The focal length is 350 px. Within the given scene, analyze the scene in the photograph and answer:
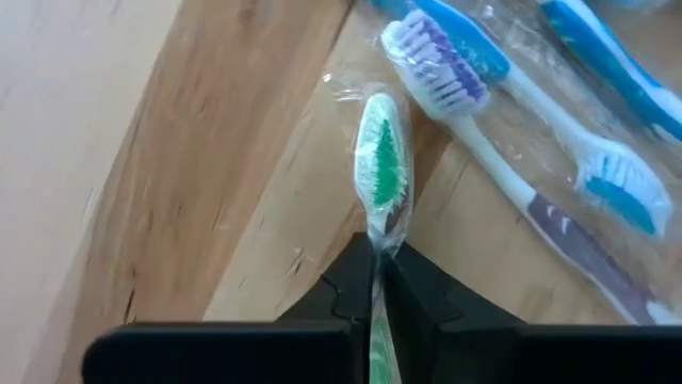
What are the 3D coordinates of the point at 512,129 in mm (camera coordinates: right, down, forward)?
(51, -20, 105)

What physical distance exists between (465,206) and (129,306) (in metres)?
0.111

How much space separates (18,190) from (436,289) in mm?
120

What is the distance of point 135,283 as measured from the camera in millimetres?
107

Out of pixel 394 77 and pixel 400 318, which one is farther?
pixel 394 77

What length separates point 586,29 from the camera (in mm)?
94

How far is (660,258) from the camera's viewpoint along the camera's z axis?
11.3 centimetres

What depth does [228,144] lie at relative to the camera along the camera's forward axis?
0.102 m

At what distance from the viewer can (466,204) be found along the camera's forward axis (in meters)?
0.109

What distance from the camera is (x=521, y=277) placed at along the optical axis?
114 mm

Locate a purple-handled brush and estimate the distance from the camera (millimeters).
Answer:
(502,161), 104 millimeters

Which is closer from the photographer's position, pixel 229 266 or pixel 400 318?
pixel 400 318

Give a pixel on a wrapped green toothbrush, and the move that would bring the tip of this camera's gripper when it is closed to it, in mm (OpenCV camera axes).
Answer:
[382, 165], offset (0, -27, -16)

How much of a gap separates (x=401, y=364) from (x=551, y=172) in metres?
0.075

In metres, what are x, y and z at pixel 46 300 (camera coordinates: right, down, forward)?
(-0.093, 0.033, 0.106)

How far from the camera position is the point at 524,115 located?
0.104 meters

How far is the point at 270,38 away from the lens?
0.321ft

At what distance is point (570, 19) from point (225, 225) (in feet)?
0.377
